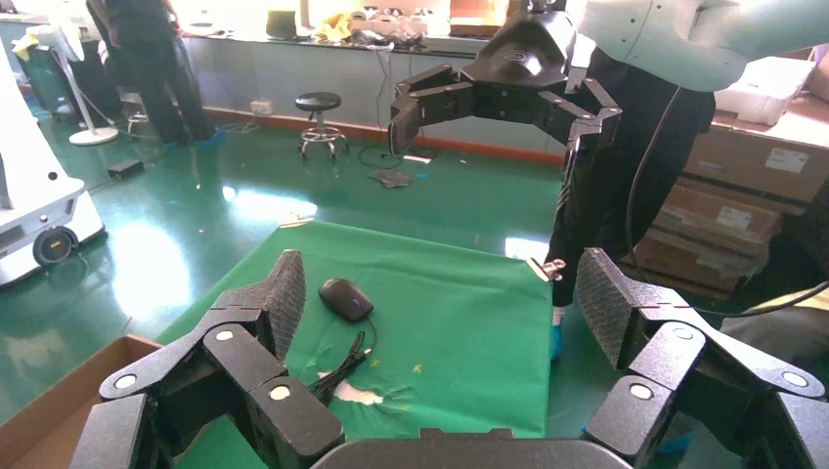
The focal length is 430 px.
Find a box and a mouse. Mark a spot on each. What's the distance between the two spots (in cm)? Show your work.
Box: pixel (41, 432), depth ≈ 54.4 cm
Mouse: pixel (346, 300), depth ≈ 72.3 cm
Gap in the image plane ≈ 39.2 cm
Depth gap = 72.3 - 54.4 = 17.9 cm
Distance = √(gap in the image plane² + depth gap²) = √(39.2² + 17.9²) = 43.1 cm
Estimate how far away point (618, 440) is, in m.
0.073
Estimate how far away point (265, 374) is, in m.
0.091
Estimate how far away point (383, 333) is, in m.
0.695
